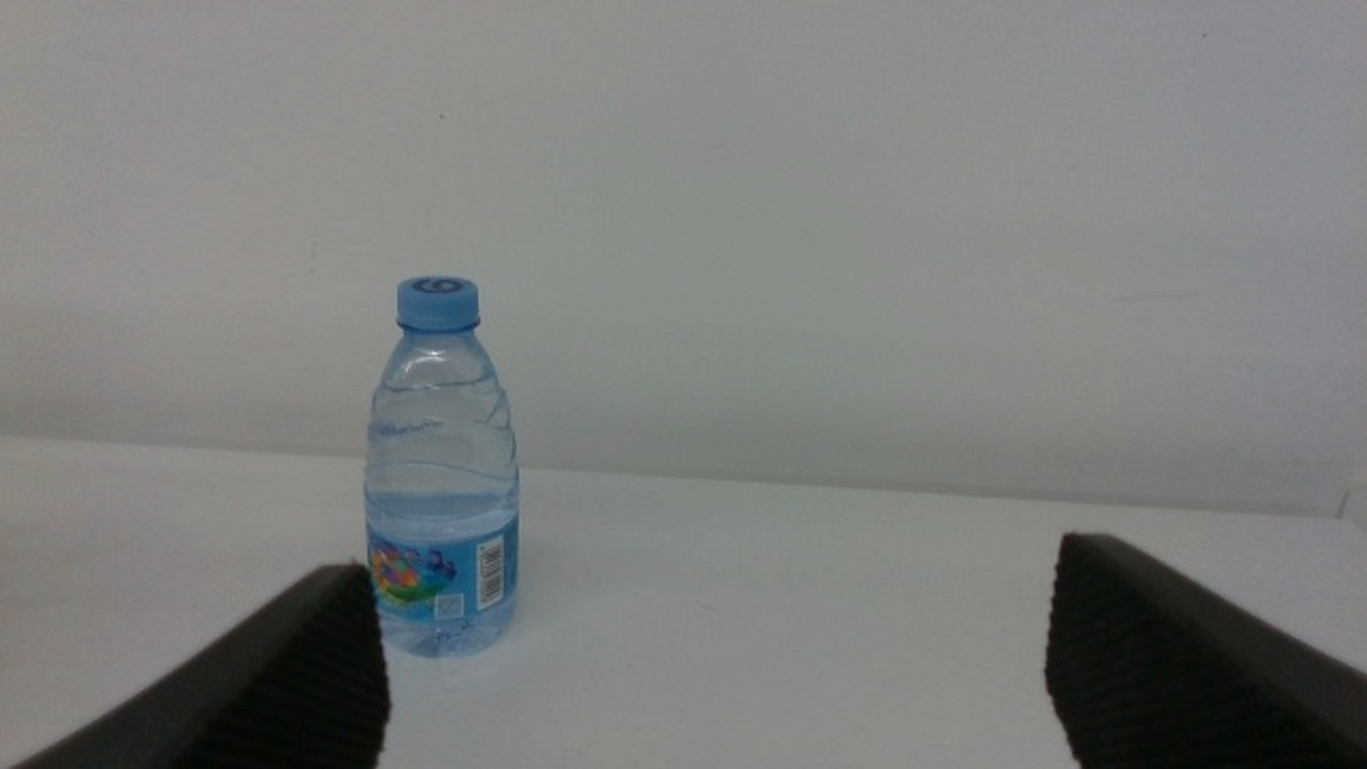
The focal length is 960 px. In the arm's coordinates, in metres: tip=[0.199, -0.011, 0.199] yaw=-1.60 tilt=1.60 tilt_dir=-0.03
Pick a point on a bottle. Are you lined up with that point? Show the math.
Bottle: pixel (438, 441)
Where the gripper would land, going straight down: below the picture
Error right in the picture: about -0.101 m
Error up in the picture: about 0.283 m
Picture right, in the arm's axes = (cos(yaw), sin(yaw)) = (cos(-1.60), sin(-1.60)) = (-0.029, -1.000)
Picture up, in the arm's axes = (-sin(yaw), cos(yaw)) = (1.000, -0.029)
Move = error right * picture right + error up * picture up = -0.101 * (-0.029, -1.000) + 0.283 * (1.000, -0.029) = (0.286, 0.093) m
New position = tip + move = (0.199, -0.011) + (0.286, 0.093) = (0.485, 0.082) m
Distance to move = sqrt(0.286^2 + 0.093^2) = 0.301 m
Lined up (within 0.02 m)? 0.301 >= 0.02, so no
